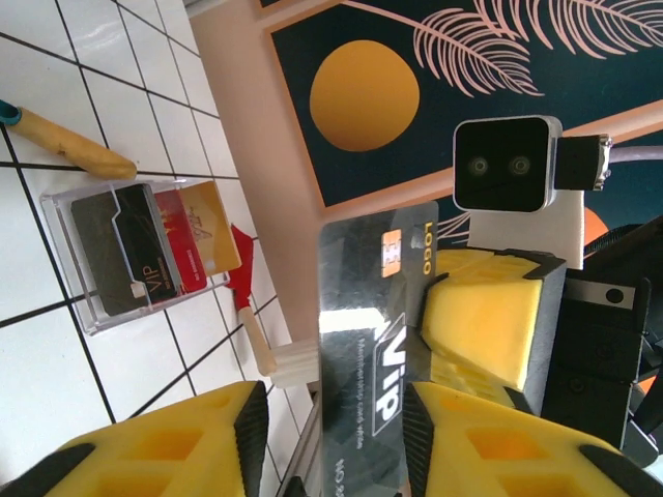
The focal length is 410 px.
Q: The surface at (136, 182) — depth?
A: 31.1cm.
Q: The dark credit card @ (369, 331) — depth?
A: 9.7cm.
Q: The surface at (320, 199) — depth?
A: 71.0cm.
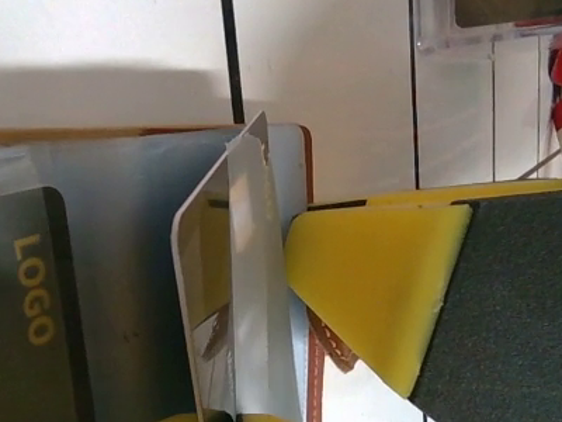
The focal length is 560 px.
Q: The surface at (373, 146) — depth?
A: 17.9cm.
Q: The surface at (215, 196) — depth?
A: 9.5cm.
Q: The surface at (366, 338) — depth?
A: 10.3cm.
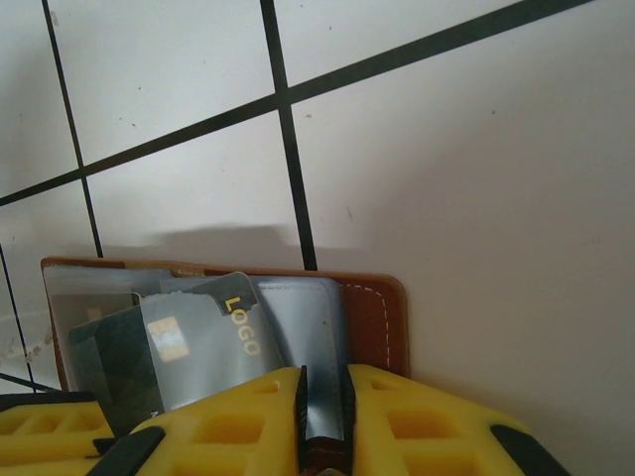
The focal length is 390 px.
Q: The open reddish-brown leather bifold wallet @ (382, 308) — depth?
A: 8.9cm.
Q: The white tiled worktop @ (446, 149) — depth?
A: 7.5cm.
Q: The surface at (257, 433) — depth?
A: 6.8cm.
